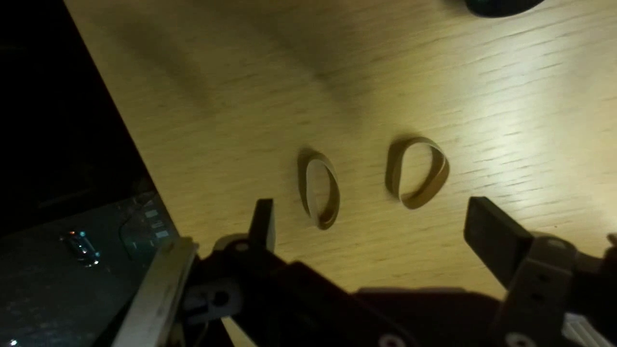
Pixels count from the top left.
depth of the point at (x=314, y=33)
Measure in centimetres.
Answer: The point at (x=314, y=33) sits about 22.5 cm away.
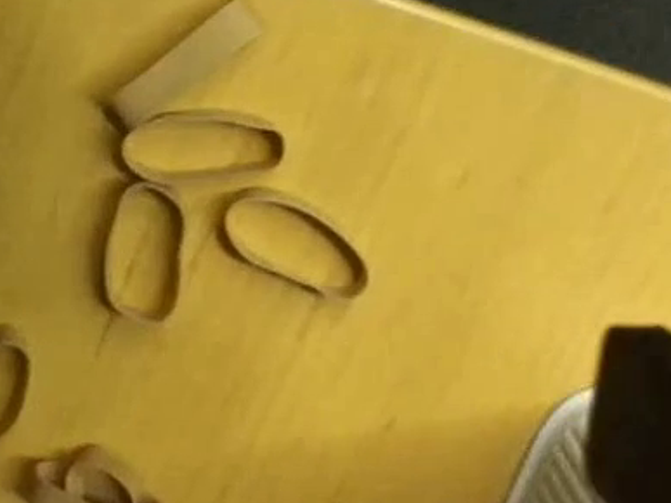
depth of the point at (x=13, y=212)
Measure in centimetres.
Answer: The point at (x=13, y=212) sits about 43.4 cm away.
